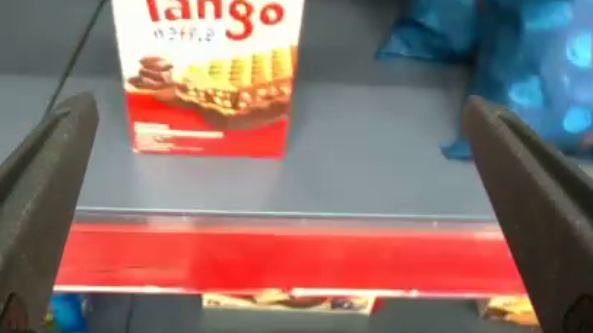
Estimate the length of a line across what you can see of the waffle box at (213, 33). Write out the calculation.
Actual size ≈ 10.6 cm
Edges: (116, 29), (298, 38)
Size in the image = √((298 − 116)² + (38 − 29)²) = 182 px
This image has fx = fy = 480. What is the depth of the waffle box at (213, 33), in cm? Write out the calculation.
Depth = focal length × actual size / size in the image = 480 × 10.6 / 182 = 28.0 cm
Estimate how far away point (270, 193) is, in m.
0.306
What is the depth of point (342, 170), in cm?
32.5
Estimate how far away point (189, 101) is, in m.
0.306
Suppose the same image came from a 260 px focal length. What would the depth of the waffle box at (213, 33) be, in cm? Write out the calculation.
Depth = focal length × actual size / size in the image = 260 × 10.6 / 182 = 15.1 cm
